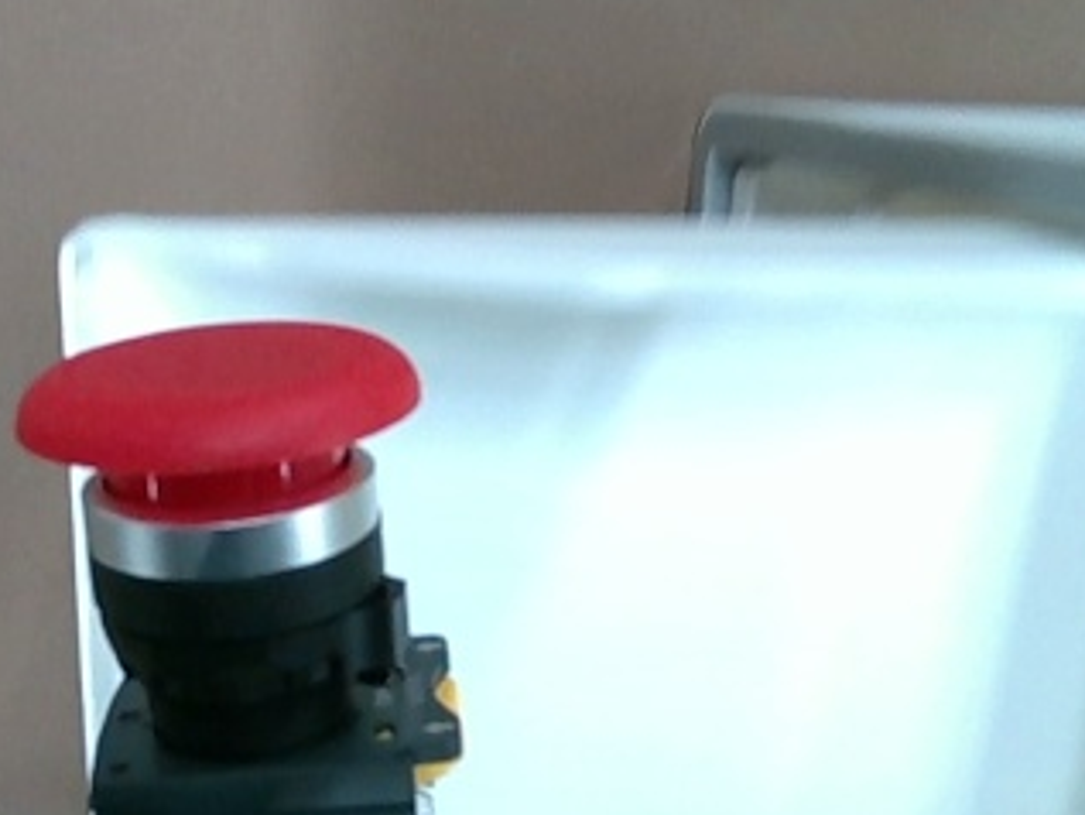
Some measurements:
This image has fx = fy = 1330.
[request] If you measured the red cap with a tape, what would you get along its longest side? Reply in plain English.
[reply] At full length, the red cap measures close to 1.5 in.
[request] Find the distance between the red cap and the camera. Reply in plain English.
[reply] From the lens, the red cap is about 4.8 in away.
